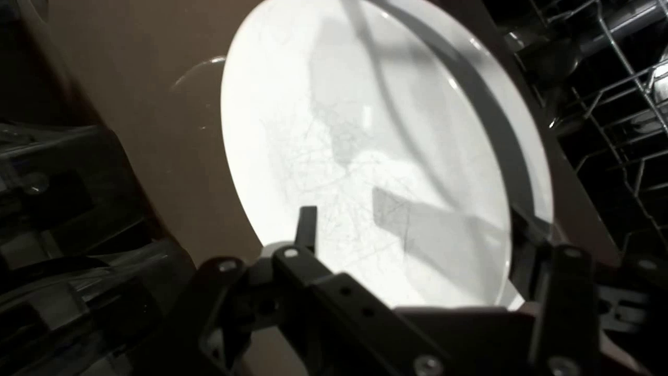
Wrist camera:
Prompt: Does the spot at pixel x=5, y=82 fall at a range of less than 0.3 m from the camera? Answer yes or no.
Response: no

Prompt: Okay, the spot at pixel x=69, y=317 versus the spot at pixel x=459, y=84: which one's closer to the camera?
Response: spot at pixel x=459, y=84

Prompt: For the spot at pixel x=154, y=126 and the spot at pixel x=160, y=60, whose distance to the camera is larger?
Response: spot at pixel x=154, y=126

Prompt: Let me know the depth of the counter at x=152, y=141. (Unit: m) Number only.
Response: 0.437

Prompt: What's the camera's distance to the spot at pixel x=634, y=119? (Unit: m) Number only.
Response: 0.387

